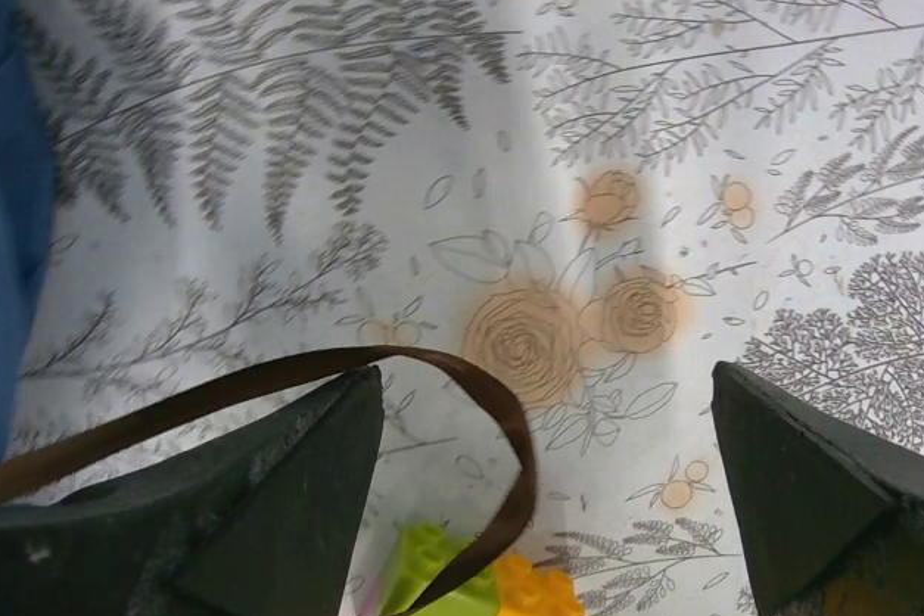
1. How far forward along the tool axis does the brown ribbon at (211, 391) sit relative to the gripper's fingertips in cm?
approx. 2.2 centimeters
2. the block at (541, 615) less than 5.9 centimeters from the end effector fingertips
Yes or no?
no
3. Does the brown ribbon at (211, 391) sit on the left-hand side of the gripper in this picture? Yes or no?
yes
